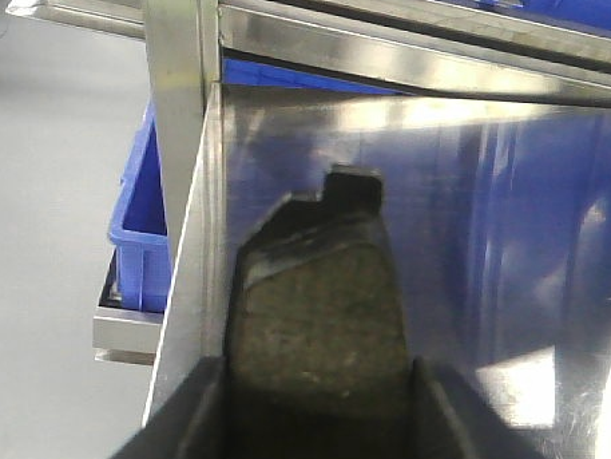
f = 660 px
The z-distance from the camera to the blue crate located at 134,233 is 83.6 cm.
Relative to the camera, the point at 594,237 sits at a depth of 49.0 cm.
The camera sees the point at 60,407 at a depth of 121.5 cm.
